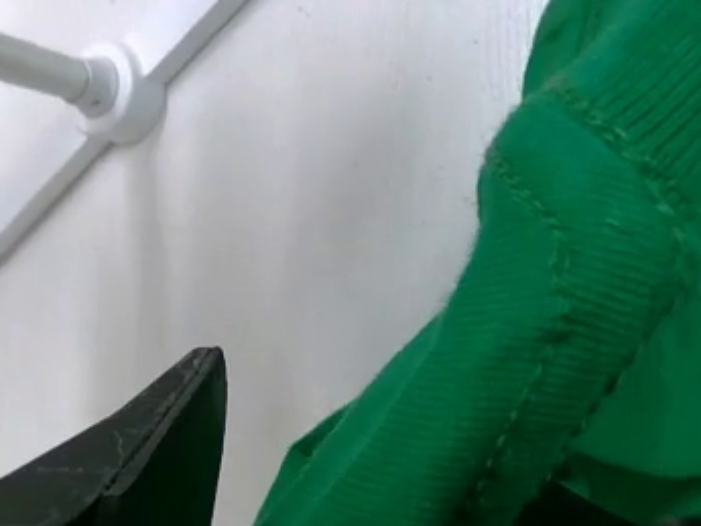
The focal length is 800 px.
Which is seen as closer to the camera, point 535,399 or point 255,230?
point 535,399

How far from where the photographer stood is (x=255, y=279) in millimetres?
444

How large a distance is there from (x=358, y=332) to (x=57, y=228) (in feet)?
0.775

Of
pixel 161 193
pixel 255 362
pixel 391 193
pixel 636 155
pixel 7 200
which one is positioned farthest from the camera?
pixel 7 200

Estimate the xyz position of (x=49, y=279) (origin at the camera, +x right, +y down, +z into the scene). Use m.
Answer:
(-0.201, 0.011, 0.526)

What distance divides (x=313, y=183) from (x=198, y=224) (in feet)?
0.267

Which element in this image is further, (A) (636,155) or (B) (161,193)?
(B) (161,193)

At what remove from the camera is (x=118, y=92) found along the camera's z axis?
0.465 m

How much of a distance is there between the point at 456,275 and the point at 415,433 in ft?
1.050

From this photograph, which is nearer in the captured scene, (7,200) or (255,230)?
(255,230)

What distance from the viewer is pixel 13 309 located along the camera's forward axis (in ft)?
1.780

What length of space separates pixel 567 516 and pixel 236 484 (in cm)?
38.9

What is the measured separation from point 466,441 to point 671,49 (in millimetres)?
36

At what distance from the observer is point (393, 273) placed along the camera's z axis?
1.325 feet

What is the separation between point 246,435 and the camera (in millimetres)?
441

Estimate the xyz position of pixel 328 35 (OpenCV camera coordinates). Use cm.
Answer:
(-1.2, -12.1, 43.1)

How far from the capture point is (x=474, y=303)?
69 mm

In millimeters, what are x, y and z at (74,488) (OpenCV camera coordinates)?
(-31, 25, 86)

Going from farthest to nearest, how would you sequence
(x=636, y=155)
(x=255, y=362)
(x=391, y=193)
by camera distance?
(x=255, y=362)
(x=391, y=193)
(x=636, y=155)

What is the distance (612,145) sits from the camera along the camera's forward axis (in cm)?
6.2

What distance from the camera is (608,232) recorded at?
0.061 meters

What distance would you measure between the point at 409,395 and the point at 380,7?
0.372m

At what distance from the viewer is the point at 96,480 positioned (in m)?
0.088
